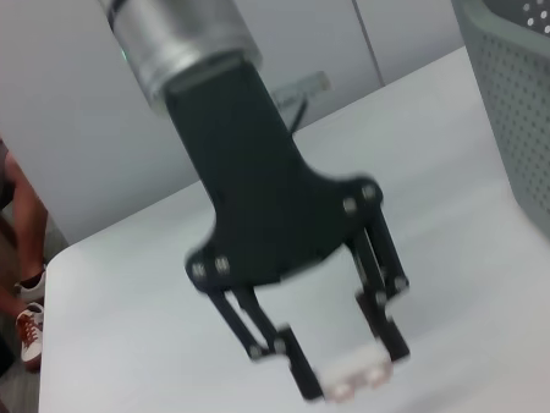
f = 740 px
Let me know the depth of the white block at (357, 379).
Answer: 36.2 cm
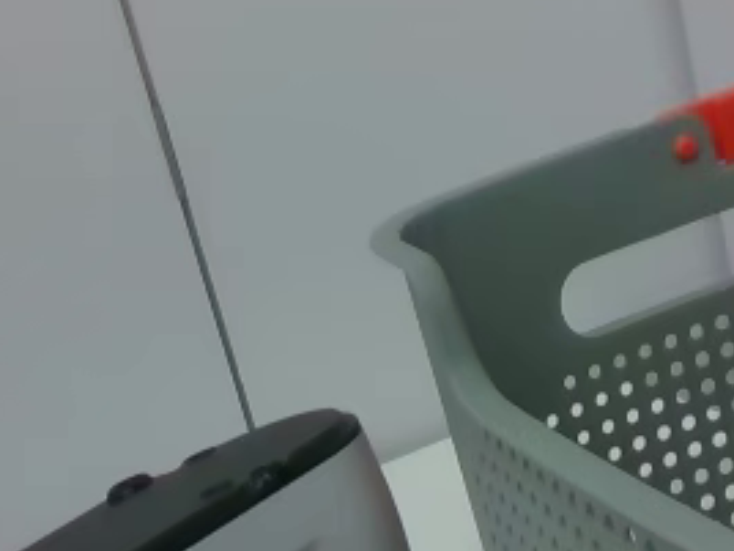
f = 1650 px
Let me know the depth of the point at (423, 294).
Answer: 46.3 cm
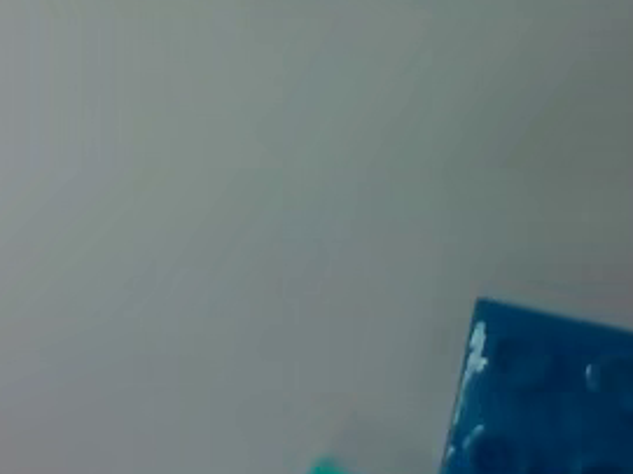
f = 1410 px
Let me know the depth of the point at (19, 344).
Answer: 23.3 cm
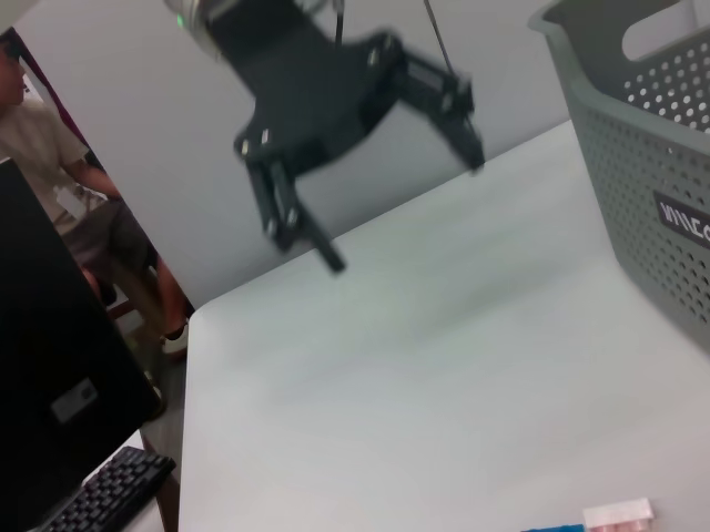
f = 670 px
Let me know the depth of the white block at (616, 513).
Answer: 32.4 cm
